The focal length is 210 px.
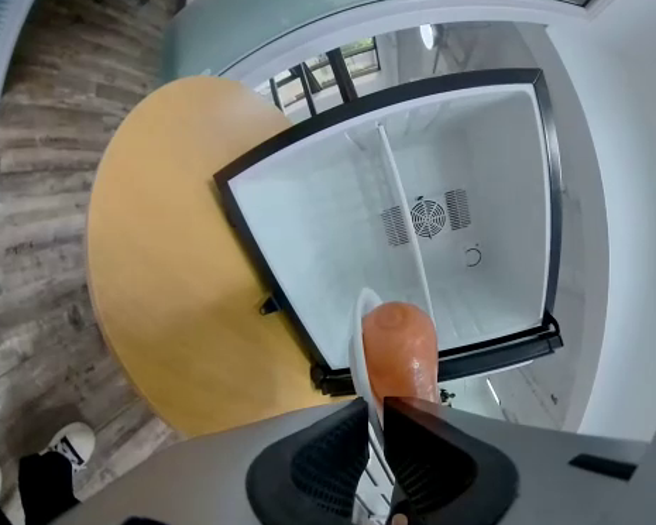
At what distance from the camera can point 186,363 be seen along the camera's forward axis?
215 millimetres

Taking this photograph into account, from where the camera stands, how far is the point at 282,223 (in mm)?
393

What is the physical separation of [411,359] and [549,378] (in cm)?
417.1

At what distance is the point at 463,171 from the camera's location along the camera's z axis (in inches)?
15.25

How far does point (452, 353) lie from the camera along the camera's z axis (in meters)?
0.32

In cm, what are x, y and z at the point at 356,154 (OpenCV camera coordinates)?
(5.2, -22.7, 43.0)

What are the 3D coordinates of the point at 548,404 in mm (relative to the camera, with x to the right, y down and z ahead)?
(3512, 2260, 1826)

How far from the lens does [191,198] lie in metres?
0.29

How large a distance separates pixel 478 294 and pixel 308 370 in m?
0.41

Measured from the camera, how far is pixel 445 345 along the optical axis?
1.065 feet

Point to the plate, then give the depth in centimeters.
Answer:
[357, 356], 10.8 centimeters

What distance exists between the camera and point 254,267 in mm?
374

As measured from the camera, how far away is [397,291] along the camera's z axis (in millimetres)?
535

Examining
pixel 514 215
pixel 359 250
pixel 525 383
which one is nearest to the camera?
pixel 514 215

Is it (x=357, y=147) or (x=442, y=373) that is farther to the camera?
(x=357, y=147)

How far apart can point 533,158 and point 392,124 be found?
7.78 inches

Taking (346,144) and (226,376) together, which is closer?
(226,376)

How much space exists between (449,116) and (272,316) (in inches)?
17.35
